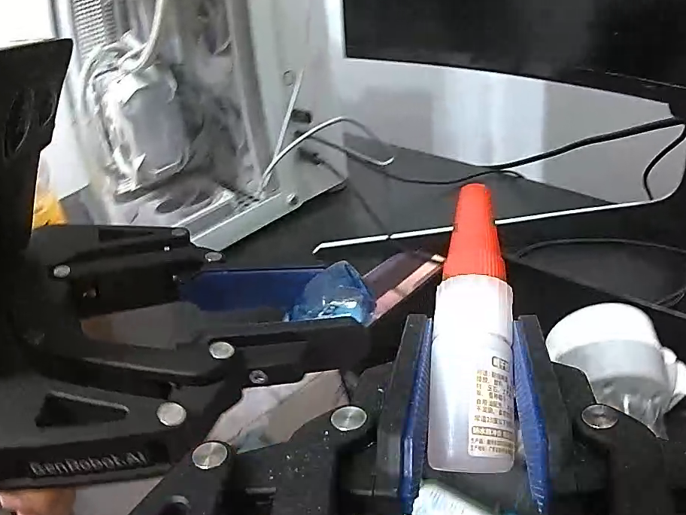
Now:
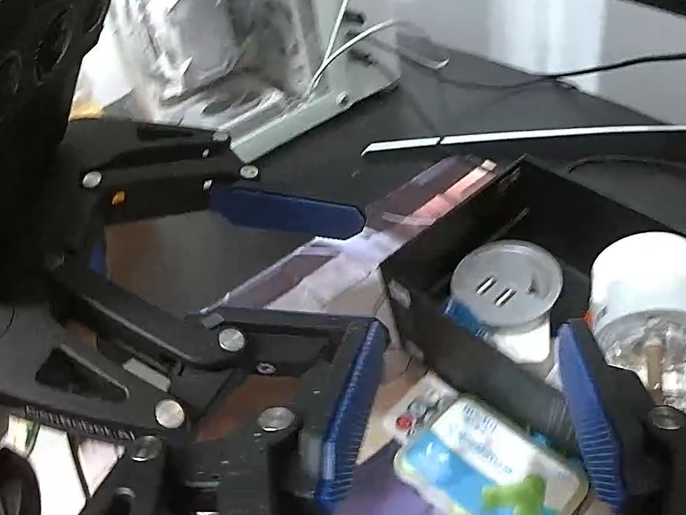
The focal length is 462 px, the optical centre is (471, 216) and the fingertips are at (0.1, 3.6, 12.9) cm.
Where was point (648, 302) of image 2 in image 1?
[602, 370]
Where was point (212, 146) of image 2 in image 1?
[172, 241]
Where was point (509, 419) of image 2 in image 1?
[477, 501]
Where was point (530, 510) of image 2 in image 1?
out of view
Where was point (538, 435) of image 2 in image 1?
[508, 514]
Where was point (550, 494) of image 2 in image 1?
out of view
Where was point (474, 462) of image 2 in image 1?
out of view
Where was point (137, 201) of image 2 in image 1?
[106, 293]
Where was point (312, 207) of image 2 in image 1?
[283, 276]
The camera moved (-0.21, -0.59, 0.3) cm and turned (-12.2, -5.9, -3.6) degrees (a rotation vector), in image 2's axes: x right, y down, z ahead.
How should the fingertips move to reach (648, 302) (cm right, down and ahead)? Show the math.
In image 1: (602, 370)
Lens distortion: too large to triangulate
Estimated depth ≈ 17.6 cm
Right of the camera ≈ 7.2 cm
Down from the camera ≈ 3.5 cm
Offset = (right, down, depth) - fingertips = (7.2, 3.5, 17.6) - (0.1, 3.6, 12.9) = (7.1, -0.1, 4.7) cm
Between the fingers? no
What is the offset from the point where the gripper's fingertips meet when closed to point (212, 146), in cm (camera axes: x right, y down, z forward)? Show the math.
In image 1: (172, 241)
Lens distortion: too large to triangulate
Estimated depth ≈ 16.5 cm
Right of the camera ≈ -10.5 cm
Down from the camera ≈ -2.9 cm
Offset = (right, down, depth) - fingertips = (-10.5, -2.9, 16.5) - (0.1, 3.6, 12.9) = (-10.6, -6.5, 3.6) cm
Between the fingers? no
